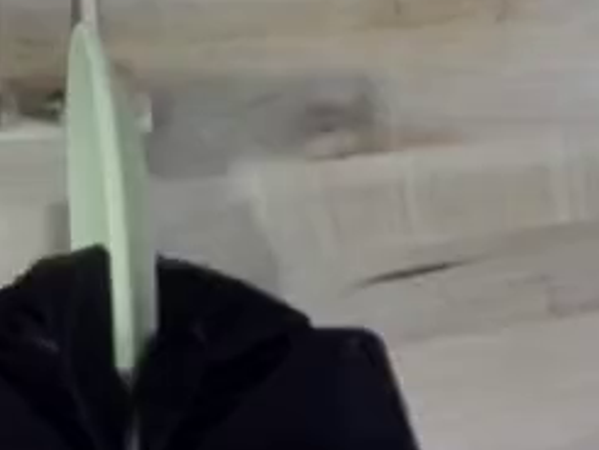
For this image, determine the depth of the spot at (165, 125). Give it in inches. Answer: 15.9
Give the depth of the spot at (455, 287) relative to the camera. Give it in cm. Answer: 45.2
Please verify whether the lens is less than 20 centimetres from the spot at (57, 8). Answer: no
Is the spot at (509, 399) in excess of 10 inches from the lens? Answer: yes
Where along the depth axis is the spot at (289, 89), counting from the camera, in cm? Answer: 42.3
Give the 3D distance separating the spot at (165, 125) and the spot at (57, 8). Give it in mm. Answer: 72
